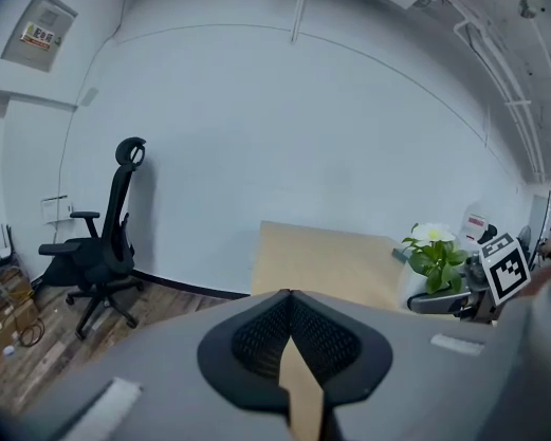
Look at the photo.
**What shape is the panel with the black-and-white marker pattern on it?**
Square

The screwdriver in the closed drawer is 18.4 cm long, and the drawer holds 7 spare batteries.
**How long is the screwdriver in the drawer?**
18.4 cm

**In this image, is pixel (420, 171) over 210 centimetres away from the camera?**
No

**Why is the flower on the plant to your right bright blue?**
The flower on that plant is white, not blue.

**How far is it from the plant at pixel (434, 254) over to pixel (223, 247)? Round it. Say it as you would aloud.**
One hundred thirteen centimetres

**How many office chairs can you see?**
One

